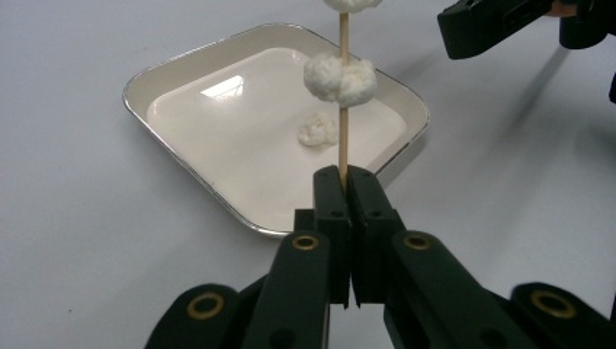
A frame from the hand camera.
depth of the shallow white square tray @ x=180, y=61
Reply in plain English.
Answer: Along the camera's viewing axis, the shallow white square tray @ x=180, y=61 is 0.211 m out.
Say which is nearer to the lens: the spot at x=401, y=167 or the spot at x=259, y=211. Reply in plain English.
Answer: The spot at x=401, y=167 and the spot at x=259, y=211 differ in depth, and the closer of them is the spot at x=259, y=211.
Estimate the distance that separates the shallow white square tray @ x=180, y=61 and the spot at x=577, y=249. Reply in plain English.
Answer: As the crow flies, the shallow white square tray @ x=180, y=61 to the spot at x=577, y=249 is 0.267 m.
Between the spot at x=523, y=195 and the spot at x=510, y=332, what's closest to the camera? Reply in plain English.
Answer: Of the spot at x=523, y=195 and the spot at x=510, y=332, the camera is closer to the spot at x=510, y=332.
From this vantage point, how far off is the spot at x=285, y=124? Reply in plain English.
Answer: The depth of the spot at x=285, y=124 is 0.207 m.
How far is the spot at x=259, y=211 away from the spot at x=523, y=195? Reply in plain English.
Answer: The actual distance between the spot at x=259, y=211 and the spot at x=523, y=195 is close to 0.165 m.
